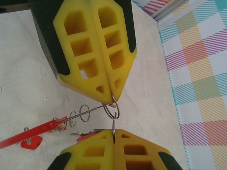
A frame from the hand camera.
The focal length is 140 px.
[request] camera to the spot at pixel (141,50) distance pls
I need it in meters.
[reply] about 0.568 meters
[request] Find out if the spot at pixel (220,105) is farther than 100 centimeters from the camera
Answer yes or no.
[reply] no
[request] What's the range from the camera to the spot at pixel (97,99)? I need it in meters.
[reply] about 0.086 meters
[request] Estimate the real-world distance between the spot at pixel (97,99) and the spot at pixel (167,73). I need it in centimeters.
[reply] about 64.4 centimeters
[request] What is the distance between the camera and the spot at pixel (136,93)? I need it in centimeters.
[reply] about 46.0 centimeters
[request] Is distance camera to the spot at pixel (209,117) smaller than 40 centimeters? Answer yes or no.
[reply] no
